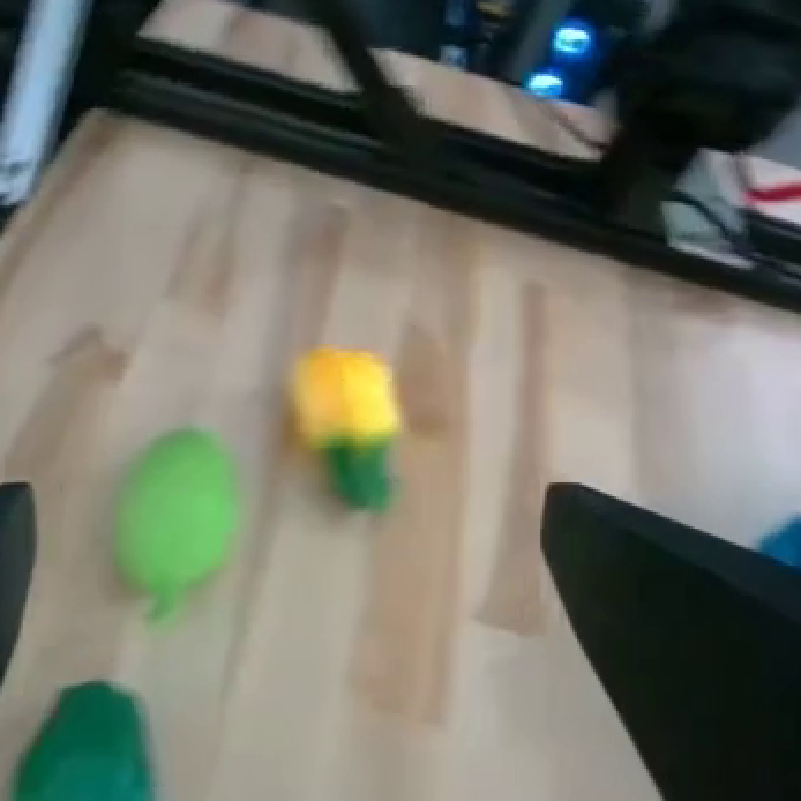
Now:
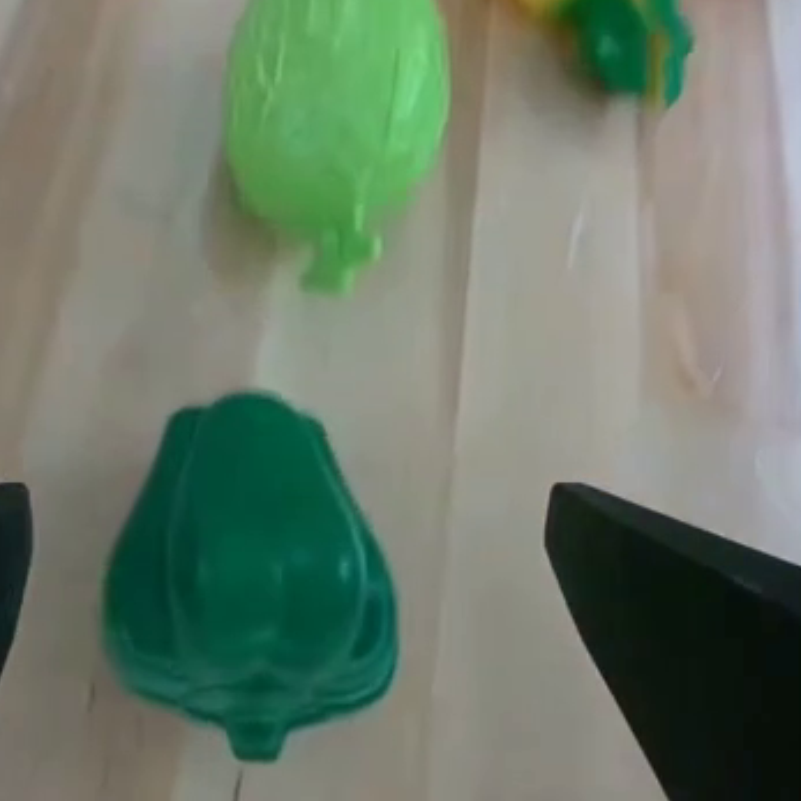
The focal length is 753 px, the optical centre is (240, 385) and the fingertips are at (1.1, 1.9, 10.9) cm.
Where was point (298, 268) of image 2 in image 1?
[145, 609]
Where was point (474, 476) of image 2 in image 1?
[234, 738]
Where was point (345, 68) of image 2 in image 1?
[171, 512]
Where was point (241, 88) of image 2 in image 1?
[123, 512]
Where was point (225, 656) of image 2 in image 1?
out of view
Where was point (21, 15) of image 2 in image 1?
[21, 437]
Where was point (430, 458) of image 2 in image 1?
[210, 723]
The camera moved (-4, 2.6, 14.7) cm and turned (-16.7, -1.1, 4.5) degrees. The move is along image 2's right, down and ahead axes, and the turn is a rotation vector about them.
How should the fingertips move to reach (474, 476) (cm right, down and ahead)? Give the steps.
In image 1: (234, 738)
Lens distortion: small
Without the rotation = (234, 738) rotated by (16.7, 1.1, -4.5) degrees = (266, 496)
Shift in x = 266 − 474 = -208 px
Pixels from centre = 266 − 240 = 26 px
Depth = (focal length × move right − pixels from centre × move ahead) / shift = (753 × (-4) − 26 × 14.7) / (-208) = (-3012 − 382.2) / (-208) = -3394.2 / (-208) = 16.3 cm
Right of the camera = (x − centre x) × depth / focal length = (474 − 240) × 16.3 / 753 = 5.1 cm
Down from the camera = (y − centre y) × depth / focal length = (476 − 385) × 16.3 / 753 = 2.0 cm
Offset = (right, down, depth) − fingertips = (5.1, 2.0, 16.3) − (1.1, 1.9, 10.9) = (4.0, 0.1, 5.4) cm
Is that point where the fingertips would close? no
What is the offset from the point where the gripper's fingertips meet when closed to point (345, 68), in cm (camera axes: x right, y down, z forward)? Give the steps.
In image 1: (171, 512)
Lens distortion: small
Without the rotation = (171, 512) rotated by (16.7, 1.1, -4.5) degrees = (188, 295)
Shift in y = 295 − 68 = 227 px
Pixels from centre = 295 − 385 = -90 px
Depth = (focal length × move down − pixels from centre × move ahead) / shift = (753 × 2.6 − (-90) × 14.7) / 227 = (1957.8 − (-1323)) / 227 = 3280.8 / 227 = 14.5 cm
Right of the camera = (x − centre x) × depth / focal length = (345 − 240) × 14.5 / 753 = 2.0 cm
Down from the camera = (y − centre y) × depth / focal length = (68 − 385) × 14.5 / 753 = -6.1 cm
Offset = (right, down, depth) − fingertips = (2.0, -6.1, 14.5) − (1.1, 1.9, 10.9) = (0.9, -8.0, 3.6) cm
Is that point where the fingertips would close? no
